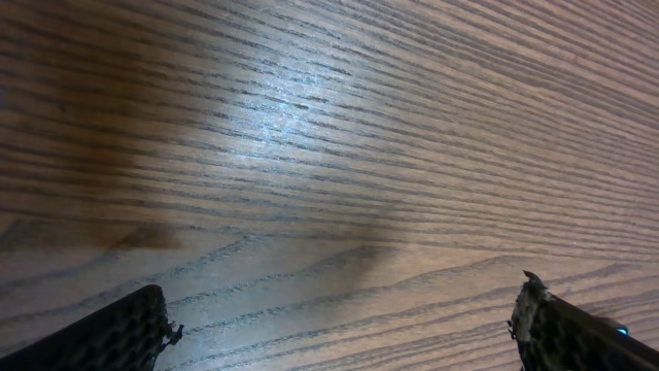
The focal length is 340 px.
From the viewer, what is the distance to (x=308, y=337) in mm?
141

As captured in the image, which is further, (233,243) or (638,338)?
(638,338)

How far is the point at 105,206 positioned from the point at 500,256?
0.173 metres

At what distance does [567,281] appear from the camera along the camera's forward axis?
7.68 inches

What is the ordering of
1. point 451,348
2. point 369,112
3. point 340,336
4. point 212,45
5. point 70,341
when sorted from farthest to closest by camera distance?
1. point 451,348
2. point 340,336
3. point 369,112
4. point 212,45
5. point 70,341

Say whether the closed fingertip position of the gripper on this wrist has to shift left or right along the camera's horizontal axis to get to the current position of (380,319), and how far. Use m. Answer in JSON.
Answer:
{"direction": "right", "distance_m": 0.024}

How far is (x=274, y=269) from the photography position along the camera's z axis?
0.128 m

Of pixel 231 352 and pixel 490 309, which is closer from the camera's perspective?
pixel 231 352

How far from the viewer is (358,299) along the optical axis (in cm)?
14.6

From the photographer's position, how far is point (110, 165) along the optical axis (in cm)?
10.1

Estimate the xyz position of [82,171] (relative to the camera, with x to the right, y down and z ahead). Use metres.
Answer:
(-0.074, -0.005, 0.099)

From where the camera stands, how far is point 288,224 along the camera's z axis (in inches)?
4.95

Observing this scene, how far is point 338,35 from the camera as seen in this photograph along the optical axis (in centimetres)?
11.5

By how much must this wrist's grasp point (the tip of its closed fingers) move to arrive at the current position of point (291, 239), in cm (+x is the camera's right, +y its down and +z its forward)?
(-1.4, -1.4, 3.2)

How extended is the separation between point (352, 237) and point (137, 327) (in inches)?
3.14

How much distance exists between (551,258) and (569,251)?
0.015m

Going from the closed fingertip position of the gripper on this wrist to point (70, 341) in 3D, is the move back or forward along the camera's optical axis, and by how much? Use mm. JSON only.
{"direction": "back", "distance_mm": 31}

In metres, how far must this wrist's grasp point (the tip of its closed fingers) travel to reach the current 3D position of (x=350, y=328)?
0.061

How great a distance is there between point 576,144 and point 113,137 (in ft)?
0.666

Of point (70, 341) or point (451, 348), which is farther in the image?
point (451, 348)

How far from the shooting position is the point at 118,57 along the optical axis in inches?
3.75

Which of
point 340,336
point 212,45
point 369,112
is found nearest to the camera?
point 212,45

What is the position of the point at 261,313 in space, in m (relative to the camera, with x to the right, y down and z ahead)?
(-0.027, 0.050, 0.131)

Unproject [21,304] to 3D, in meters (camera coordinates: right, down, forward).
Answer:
(-0.095, 0.036, 0.102)

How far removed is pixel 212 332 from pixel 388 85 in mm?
114

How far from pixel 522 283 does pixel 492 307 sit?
0.071 feet

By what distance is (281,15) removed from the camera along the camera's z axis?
107mm
